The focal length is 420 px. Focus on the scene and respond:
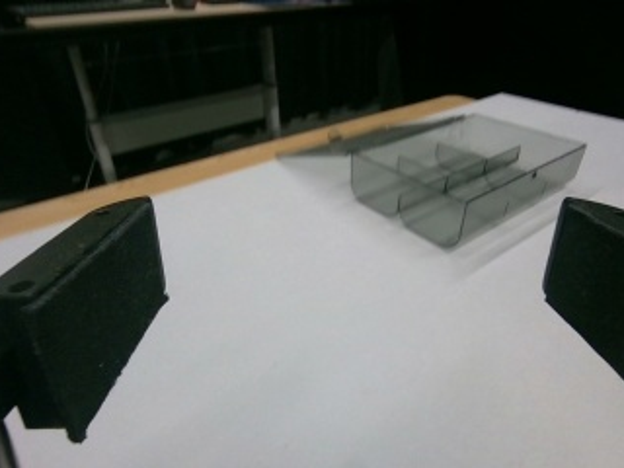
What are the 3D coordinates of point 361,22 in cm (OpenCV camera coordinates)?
(30.1, -127.5, 252.4)

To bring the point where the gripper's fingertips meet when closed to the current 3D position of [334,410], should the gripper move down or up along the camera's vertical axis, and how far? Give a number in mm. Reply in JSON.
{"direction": "down", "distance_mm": 80}

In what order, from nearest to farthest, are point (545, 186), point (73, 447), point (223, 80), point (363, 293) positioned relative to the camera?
point (73, 447) → point (363, 293) → point (545, 186) → point (223, 80)

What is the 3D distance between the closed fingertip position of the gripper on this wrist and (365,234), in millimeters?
233

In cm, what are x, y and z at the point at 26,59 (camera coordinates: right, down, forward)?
(-104.7, -64.1, 156.0)

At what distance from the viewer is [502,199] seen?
1.059 feet

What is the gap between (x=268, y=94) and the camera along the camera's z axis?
194.8cm

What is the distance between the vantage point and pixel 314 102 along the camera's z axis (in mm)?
2631

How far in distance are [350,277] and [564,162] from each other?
22.5cm

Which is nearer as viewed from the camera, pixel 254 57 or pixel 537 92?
pixel 537 92

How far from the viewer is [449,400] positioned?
210 mm

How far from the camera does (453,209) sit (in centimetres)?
29.8

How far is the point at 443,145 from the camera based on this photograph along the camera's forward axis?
0.436m

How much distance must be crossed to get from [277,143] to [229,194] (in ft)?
0.562

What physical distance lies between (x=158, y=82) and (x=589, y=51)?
1.786 metres

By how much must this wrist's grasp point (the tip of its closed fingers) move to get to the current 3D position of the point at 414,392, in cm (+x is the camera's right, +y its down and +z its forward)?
(3.9, 7.5, 10.2)

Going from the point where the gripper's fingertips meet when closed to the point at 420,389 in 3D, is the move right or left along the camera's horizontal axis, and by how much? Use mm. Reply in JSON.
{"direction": "right", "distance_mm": 43}

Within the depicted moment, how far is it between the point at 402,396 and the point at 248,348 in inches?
3.53

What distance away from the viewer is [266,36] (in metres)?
1.796

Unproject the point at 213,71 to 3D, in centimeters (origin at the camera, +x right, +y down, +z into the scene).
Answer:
(-49.6, -82.4, 214.0)

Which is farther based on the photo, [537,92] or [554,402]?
[537,92]

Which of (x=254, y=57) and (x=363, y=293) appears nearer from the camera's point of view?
(x=363, y=293)

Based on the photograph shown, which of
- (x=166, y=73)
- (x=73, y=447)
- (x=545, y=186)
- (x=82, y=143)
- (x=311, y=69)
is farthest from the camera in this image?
(x=311, y=69)

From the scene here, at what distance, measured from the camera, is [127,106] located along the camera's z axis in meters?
1.987

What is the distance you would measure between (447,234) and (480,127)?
0.204 meters

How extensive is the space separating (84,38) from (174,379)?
3.653 ft

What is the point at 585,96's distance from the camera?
0.887 m
